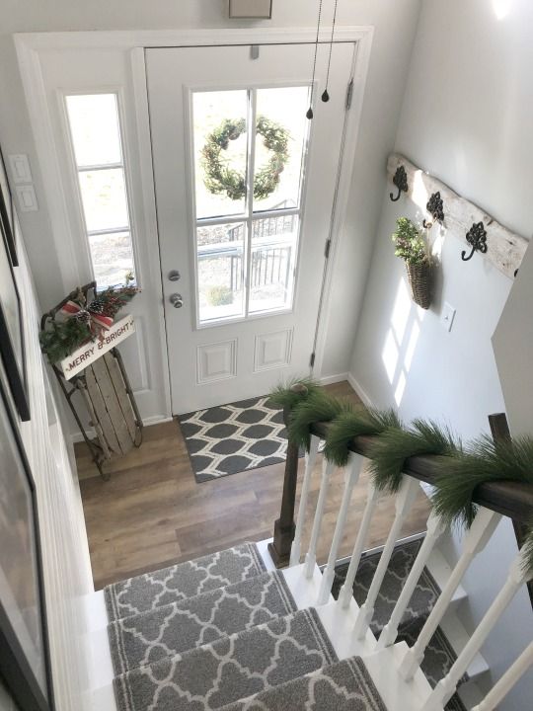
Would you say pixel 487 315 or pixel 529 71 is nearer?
pixel 529 71

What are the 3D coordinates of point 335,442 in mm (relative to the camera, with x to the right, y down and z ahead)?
(161, 205, 1326)

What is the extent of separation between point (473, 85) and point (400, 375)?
151cm

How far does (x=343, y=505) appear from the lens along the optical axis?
1.49m

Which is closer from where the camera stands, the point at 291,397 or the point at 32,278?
the point at 291,397

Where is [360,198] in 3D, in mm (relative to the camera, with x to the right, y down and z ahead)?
(507, -842, 3047)

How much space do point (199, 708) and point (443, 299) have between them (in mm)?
1989

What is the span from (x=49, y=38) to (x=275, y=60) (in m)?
0.94

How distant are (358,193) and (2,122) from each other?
173cm

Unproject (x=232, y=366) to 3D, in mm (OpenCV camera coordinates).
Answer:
(-205, 68, 3408)

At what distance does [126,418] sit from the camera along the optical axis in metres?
3.10

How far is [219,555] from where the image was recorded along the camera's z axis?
2498mm

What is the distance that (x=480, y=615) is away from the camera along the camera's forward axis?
2.46m

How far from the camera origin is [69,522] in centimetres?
204

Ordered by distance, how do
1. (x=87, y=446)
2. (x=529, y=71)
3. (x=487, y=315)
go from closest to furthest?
(x=529, y=71), (x=487, y=315), (x=87, y=446)

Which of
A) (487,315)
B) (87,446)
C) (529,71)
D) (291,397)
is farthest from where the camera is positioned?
(87,446)

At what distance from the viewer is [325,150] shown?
282 centimetres

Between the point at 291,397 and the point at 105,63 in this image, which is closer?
the point at 291,397

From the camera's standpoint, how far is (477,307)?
2484 millimetres

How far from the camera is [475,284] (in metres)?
2.47

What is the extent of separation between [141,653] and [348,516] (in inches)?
50.7

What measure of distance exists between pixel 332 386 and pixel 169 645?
2.10m

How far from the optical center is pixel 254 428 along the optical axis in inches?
134
